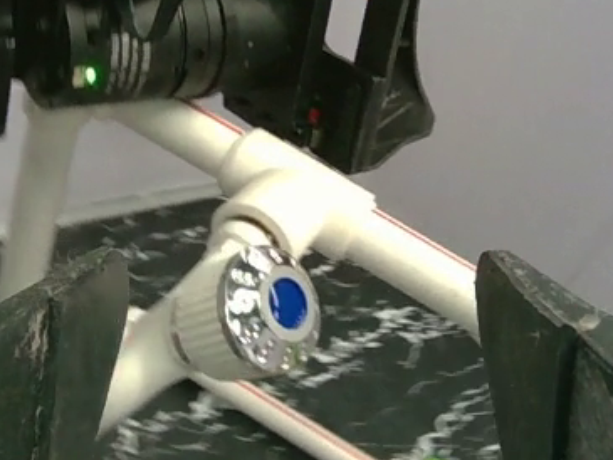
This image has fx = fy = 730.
[request] What distance separates the point at (360, 219) from the camera, in cm?
[reply] 31 centimetres
[request] How do the point at (125, 165) and the point at (385, 444) compare, which is closer to the camera?
[reply] the point at (385, 444)
[request] Give the depth of the point at (0, 52) relative to the camera. I need it in cm.
[reply] 24 centimetres
